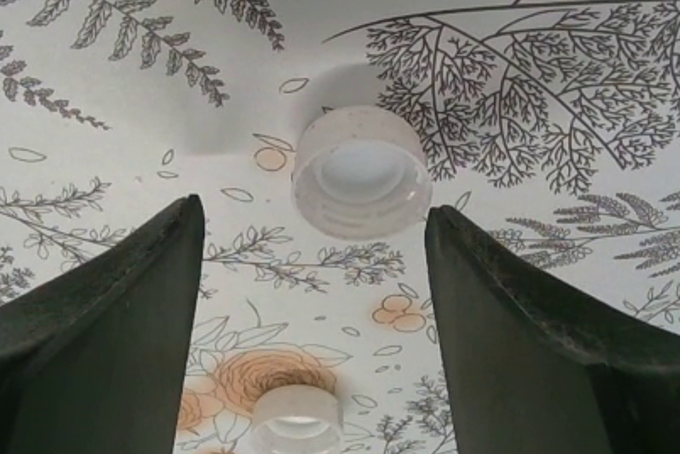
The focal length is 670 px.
How wide must the gripper open to fit around the small white round plastic cap near x=361, y=182? Round it. Tell me briefly. Maybe 3cm.
What's the depth to the small white round plastic cap near x=361, y=182? Round it. Tell me briefly. That's 15cm.
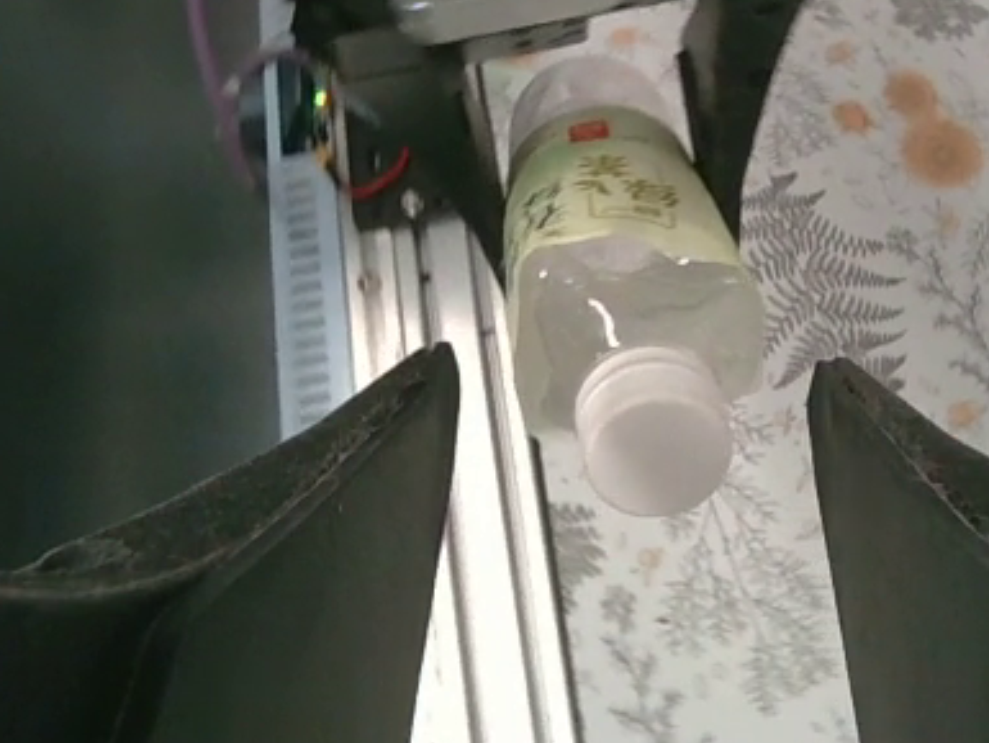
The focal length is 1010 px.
How wide must the gripper open to fit around the white cap near x=653, y=415? Round it. Tell me briefly. Maybe 3cm.
What's the depth to the bottle? Round it. Tell me briefly. That's 22cm.
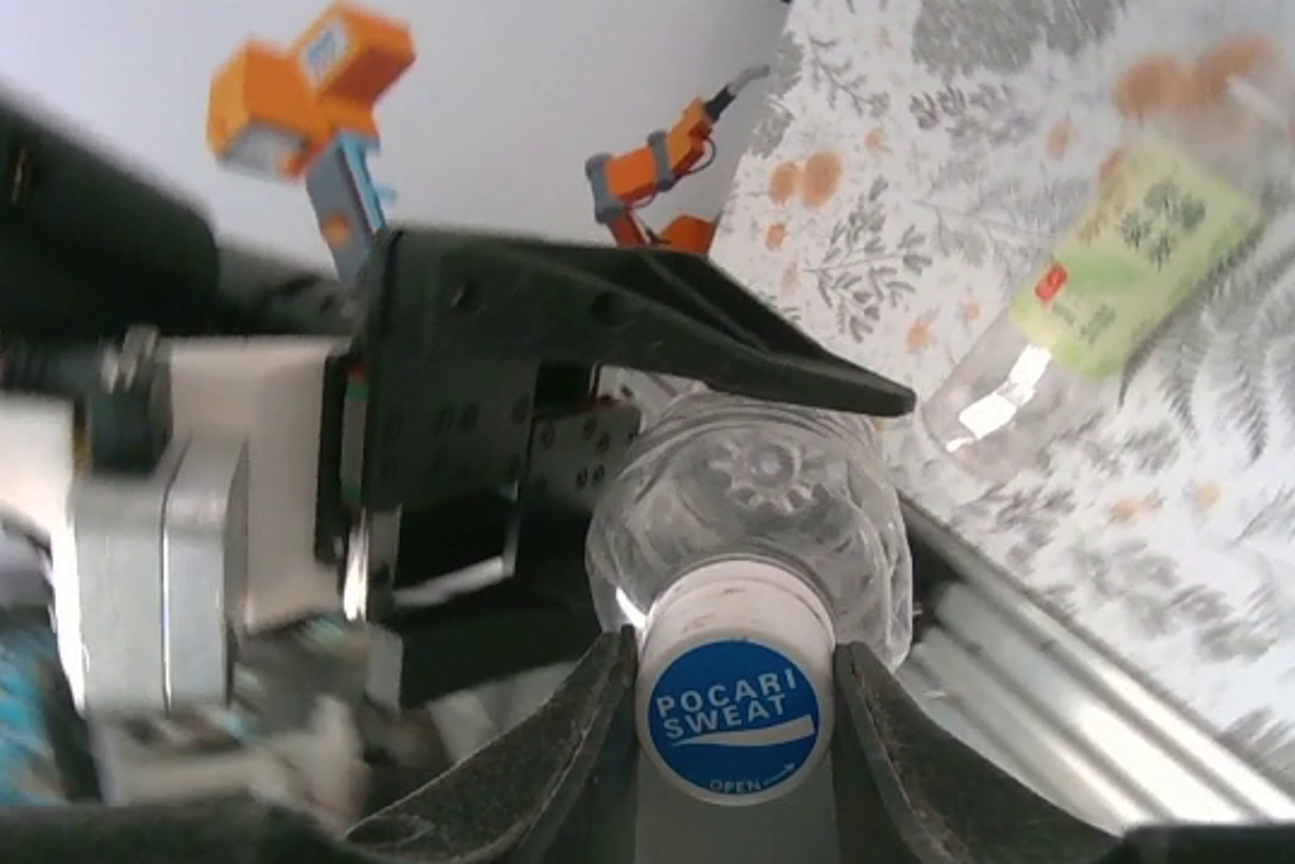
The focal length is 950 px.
How wide must the gripper open to fit around the yellow-green label? Round it. Tell me briefly. Maybe 6cm.
What's the depth to the yellow-green label? Round it. Tell me briefly. That's 40cm.
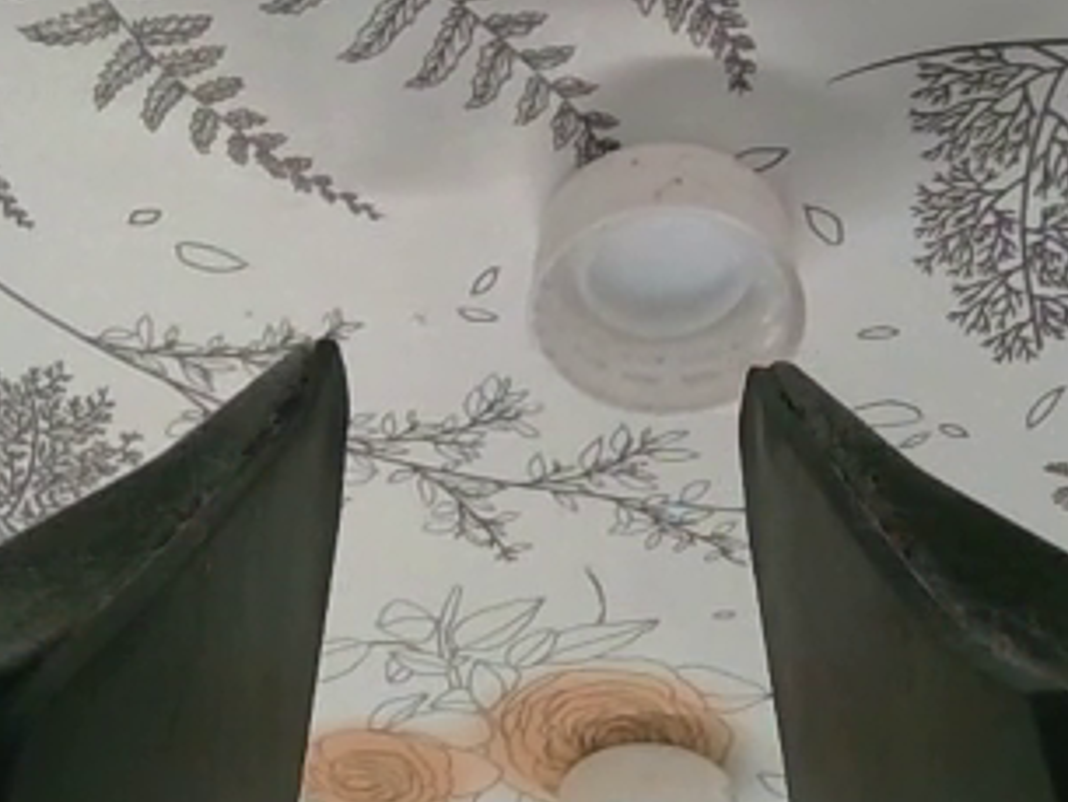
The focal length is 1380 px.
What's the depth to the small white round plastic cap near x=670, y=295? Round it. Tell me briefly. That's 16cm.
